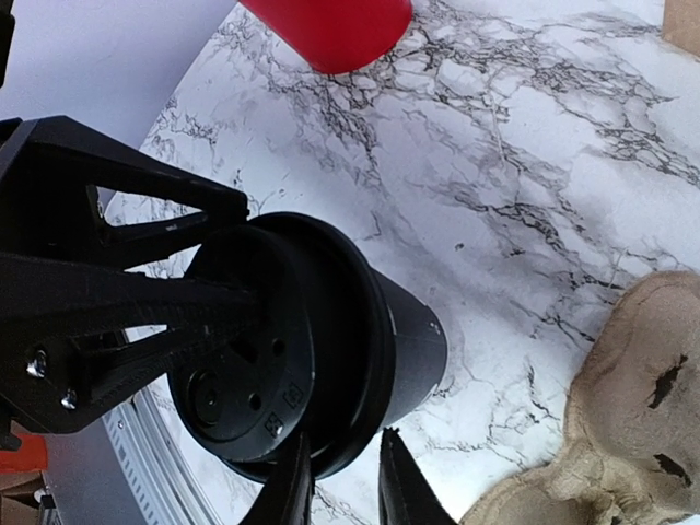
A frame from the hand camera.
camera-to-pixel x=373, y=117 distance ... 232 mm
farthest of pixel x=80, y=254 and pixel x=385, y=208 ... pixel x=385, y=208
greater camera distance (pixel x=45, y=334, pixel x=246, y=142) ... pixel x=246, y=142
distance pixel x=246, y=142 to pixel x=385, y=208 ... 149 mm
viewer distance to pixel x=431, y=415 ... 176 mm
range pixel x=373, y=117 to pixel x=451, y=275 ... 114 mm
